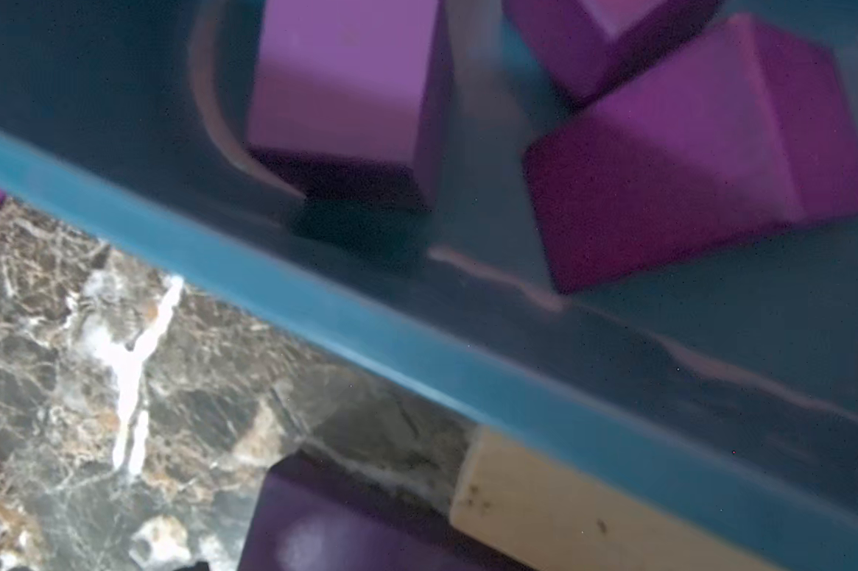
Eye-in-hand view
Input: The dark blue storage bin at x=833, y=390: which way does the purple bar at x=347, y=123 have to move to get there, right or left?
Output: right
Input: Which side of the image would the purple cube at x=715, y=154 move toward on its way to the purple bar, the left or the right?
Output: left
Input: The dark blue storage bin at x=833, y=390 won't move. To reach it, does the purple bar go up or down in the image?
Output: down
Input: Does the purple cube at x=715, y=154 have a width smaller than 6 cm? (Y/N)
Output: Y
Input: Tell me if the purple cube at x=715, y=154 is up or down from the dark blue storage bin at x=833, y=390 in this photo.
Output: up
